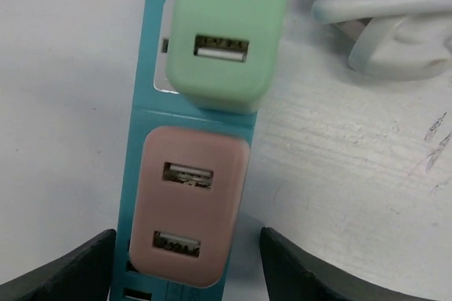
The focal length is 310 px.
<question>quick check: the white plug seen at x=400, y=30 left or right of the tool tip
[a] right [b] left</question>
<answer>[a]</answer>
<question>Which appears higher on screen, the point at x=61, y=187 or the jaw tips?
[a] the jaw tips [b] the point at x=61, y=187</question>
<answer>[b]</answer>
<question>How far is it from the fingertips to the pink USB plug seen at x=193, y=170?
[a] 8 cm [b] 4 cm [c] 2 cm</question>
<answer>[a]</answer>
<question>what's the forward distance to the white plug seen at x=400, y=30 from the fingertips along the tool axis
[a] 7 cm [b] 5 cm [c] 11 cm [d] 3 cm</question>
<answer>[d]</answer>
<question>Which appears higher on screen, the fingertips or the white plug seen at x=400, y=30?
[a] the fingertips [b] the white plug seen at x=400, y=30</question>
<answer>[b]</answer>
